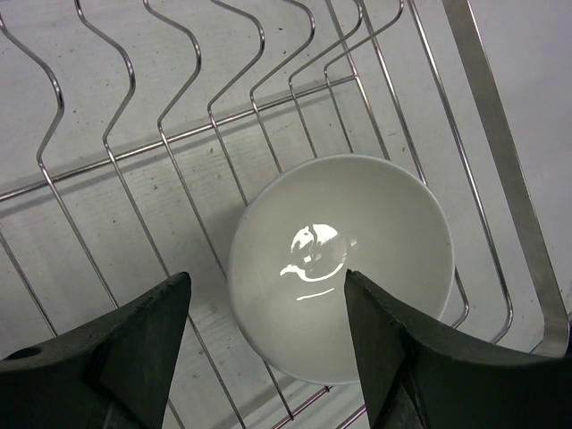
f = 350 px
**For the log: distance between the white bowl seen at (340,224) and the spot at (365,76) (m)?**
About 0.160 meters, straight-line.

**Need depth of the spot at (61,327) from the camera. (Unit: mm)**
Close to 197 millimeters.

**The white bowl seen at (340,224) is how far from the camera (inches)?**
The camera is 7.8 inches from the white bowl seen at (340,224).

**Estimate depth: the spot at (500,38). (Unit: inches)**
The spot at (500,38) sits about 14.6 inches away.

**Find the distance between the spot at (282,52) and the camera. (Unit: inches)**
I'd estimate 10.3 inches.

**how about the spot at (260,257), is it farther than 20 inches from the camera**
no

